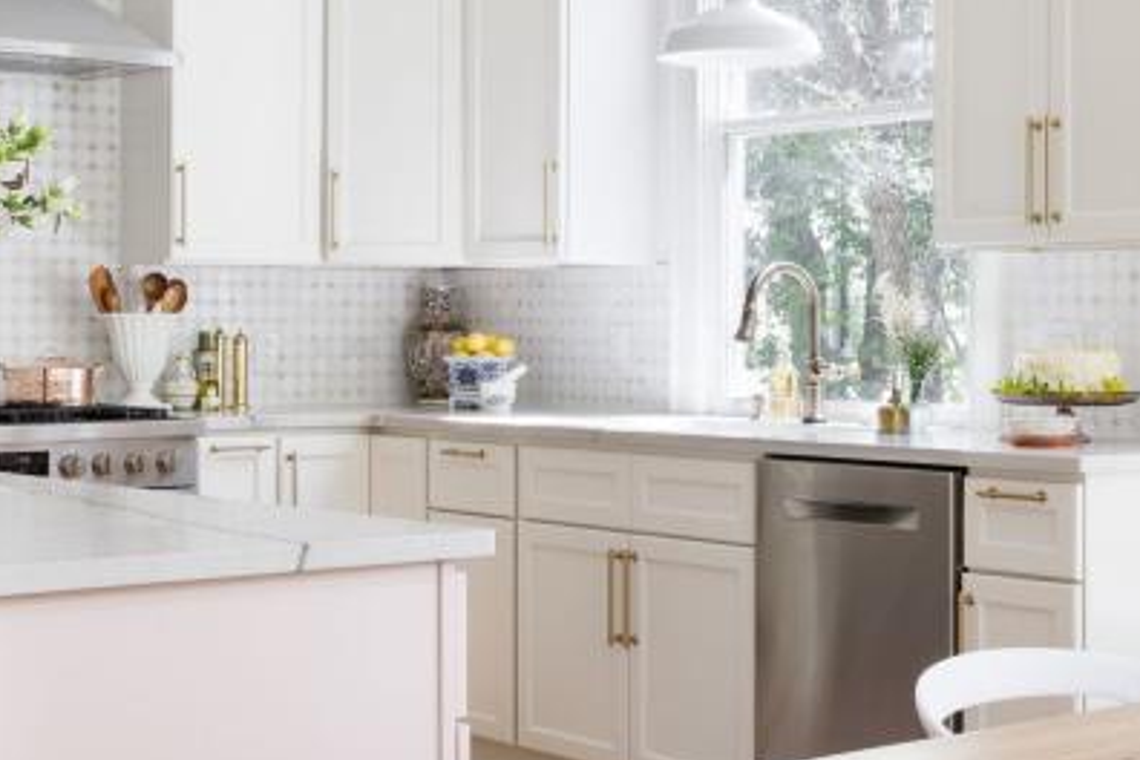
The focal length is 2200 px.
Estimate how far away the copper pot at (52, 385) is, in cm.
572.3
